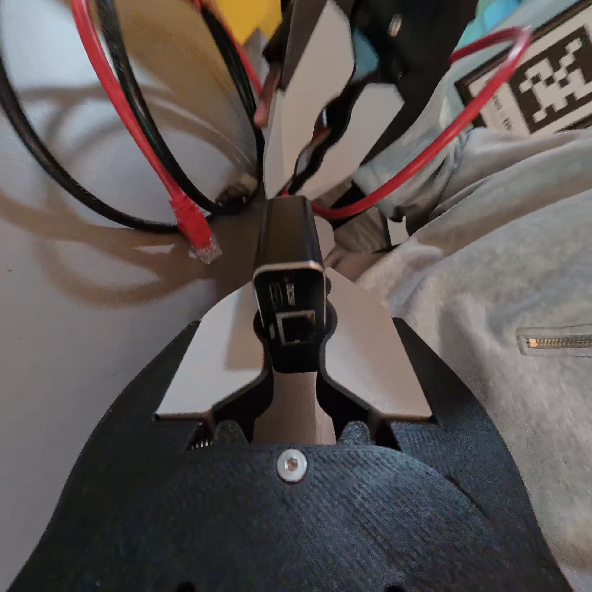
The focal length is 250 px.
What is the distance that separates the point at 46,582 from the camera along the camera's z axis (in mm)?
39

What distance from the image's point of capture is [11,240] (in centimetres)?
9.2

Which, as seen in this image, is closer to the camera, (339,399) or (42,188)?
(339,399)

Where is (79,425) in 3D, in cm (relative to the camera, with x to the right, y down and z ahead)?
(-8.0, 4.8, 9.2)

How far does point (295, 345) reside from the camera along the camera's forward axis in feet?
0.298

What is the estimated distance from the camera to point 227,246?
169 millimetres

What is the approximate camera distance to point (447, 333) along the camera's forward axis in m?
0.247

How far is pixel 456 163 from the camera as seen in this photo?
333mm

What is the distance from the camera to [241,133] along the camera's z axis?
0.217 m

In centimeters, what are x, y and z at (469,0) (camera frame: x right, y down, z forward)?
(8.8, -14.9, 12.6)

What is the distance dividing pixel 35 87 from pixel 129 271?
90 mm

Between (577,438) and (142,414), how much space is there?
268 millimetres

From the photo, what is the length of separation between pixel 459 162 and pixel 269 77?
0.302 metres

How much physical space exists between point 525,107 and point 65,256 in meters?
0.895

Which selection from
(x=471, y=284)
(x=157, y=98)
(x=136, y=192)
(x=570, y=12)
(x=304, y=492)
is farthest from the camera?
(x=570, y=12)

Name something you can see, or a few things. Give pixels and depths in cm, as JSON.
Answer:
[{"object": "yellow bin", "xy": [256, 19], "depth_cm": 23.8}, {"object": "black switch", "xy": [288, 243], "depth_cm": 7.9}, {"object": "black-and-white marker card", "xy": [544, 80], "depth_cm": 55.9}, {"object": "empty ethernet port", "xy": [294, 326], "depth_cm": 8.5}]

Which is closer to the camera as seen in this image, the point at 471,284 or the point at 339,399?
the point at 339,399

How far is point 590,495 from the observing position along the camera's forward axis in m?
0.160
